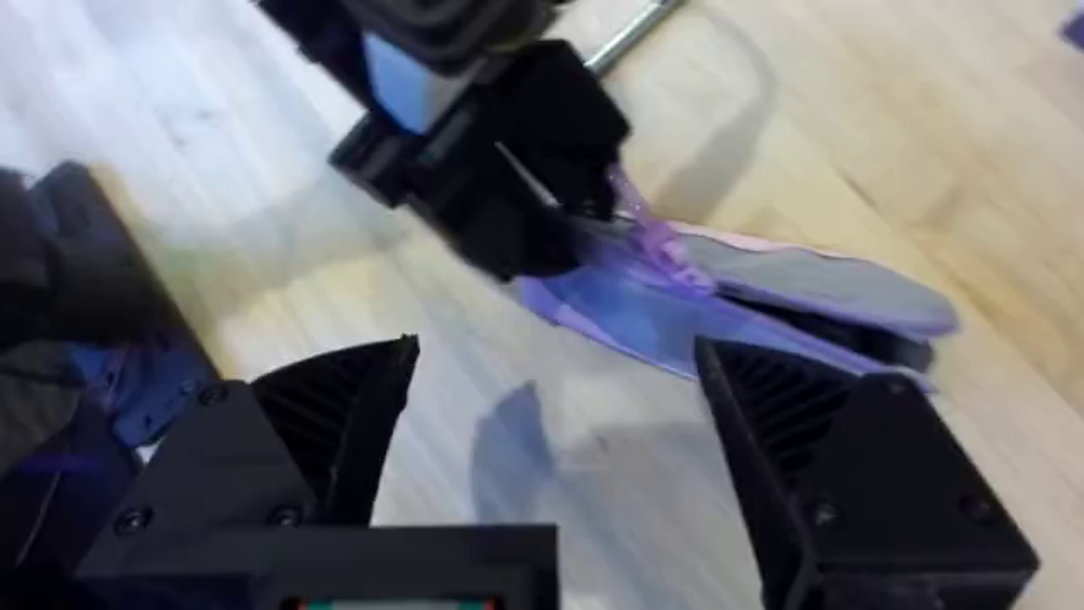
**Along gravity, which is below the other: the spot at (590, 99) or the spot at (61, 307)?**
The spot at (61, 307)

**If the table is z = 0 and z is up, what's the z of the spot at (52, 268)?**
Approx. 0.083 m

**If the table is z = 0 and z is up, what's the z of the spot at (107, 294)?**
Approx. 0.039 m

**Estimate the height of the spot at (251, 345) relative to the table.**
Approx. 0.000 m

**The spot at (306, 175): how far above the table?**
Approx. 0.000 m

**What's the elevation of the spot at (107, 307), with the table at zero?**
Approx. 0.037 m

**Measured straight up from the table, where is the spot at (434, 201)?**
Approx. 0.162 m

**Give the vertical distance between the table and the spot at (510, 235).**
Approx. 0.124 m

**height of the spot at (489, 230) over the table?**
Approx. 0.130 m

